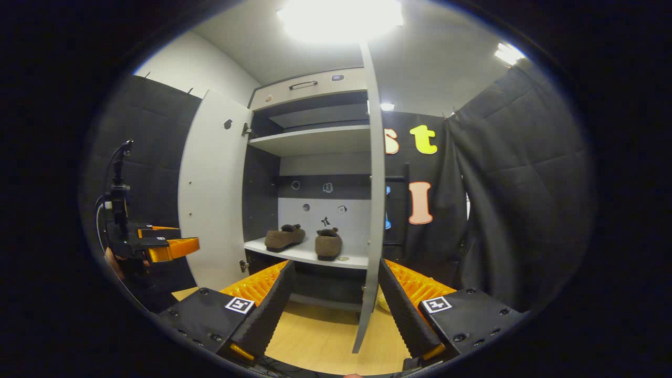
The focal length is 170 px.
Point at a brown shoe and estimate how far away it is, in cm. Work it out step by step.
Position in the image: (327, 240)
Opposite edges: (315, 244), (342, 244)
Size in the image = 342 − 315 = 27 px
Real size ≈ 8.3 cm
Depth = focal length × real size ÷ size in the image = 170 × 8.3 ÷ 27 = 52.3 cm
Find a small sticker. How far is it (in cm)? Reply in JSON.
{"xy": [434, 305], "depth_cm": 5.9}
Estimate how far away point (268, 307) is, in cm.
7.1
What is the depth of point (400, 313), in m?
0.074
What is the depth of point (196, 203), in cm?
36.2
